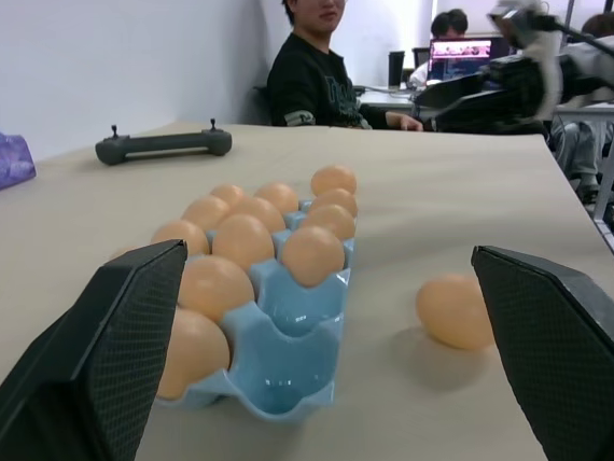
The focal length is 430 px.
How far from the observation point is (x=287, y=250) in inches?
10.47

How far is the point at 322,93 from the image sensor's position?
121.6cm

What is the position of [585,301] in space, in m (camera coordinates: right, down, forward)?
(0.046, 0.012, 0.070)

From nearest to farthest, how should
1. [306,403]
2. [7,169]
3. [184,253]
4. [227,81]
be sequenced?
[184,253] < [306,403] < [7,169] < [227,81]

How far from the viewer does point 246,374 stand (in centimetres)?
18.7

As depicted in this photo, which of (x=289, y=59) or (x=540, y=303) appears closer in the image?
(x=540, y=303)

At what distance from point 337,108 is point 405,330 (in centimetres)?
107.2

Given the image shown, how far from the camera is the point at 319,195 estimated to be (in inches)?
13.91

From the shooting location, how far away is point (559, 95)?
1.180 feet

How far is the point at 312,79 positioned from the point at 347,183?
35.61 inches

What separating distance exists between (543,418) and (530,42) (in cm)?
36.2

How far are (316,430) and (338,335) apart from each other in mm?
43

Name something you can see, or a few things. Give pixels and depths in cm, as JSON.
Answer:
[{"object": "person", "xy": [317, 60], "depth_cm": 121.8}]

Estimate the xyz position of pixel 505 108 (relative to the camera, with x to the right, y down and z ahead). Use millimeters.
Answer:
(170, -105, 364)

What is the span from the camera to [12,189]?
0.532 metres

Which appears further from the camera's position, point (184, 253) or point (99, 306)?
point (184, 253)

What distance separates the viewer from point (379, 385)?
0.687ft

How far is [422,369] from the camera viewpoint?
0.218 meters
